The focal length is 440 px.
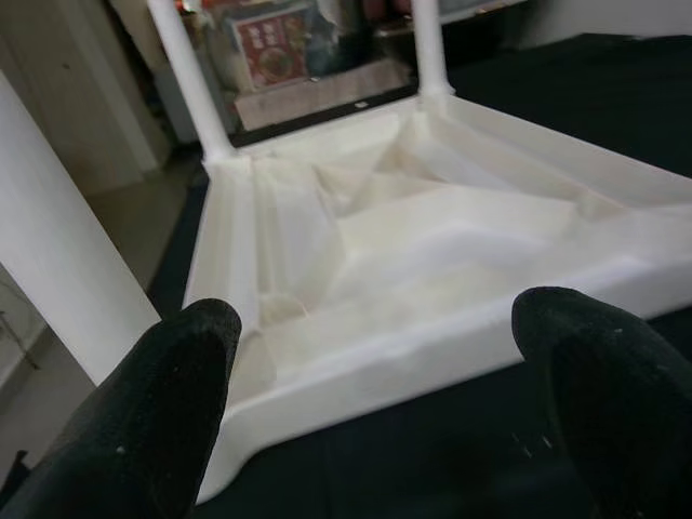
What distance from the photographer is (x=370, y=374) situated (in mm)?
209

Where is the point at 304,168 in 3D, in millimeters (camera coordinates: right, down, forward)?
(-57, -105, 517)

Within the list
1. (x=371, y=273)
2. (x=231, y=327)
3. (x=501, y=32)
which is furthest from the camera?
(x=501, y=32)

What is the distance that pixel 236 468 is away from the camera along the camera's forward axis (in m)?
0.208

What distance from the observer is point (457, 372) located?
21.9 cm

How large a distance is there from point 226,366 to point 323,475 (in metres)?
0.154

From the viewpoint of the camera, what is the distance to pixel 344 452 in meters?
0.224

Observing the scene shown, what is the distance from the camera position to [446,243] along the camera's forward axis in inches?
13.79

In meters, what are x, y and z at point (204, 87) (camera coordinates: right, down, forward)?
(-0.192, -0.221, 0.566)

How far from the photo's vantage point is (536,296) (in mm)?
94

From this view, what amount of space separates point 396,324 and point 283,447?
0.091 m

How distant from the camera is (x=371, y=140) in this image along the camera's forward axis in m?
0.601

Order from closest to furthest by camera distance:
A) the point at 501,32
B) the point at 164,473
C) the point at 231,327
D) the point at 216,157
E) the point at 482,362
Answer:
the point at 164,473, the point at 231,327, the point at 482,362, the point at 216,157, the point at 501,32

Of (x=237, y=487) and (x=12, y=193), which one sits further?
(x=237, y=487)

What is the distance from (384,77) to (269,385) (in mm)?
1255

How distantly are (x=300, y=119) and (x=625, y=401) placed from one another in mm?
875

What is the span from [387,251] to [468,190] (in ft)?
0.273

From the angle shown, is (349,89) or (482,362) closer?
(482,362)

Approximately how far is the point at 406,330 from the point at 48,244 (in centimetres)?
15.4

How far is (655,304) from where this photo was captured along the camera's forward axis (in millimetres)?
223

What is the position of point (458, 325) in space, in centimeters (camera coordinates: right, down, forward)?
(5.1, 3.3, 21.4)

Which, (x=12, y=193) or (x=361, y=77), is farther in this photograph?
(x=361, y=77)

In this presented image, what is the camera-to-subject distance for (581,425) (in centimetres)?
7.8
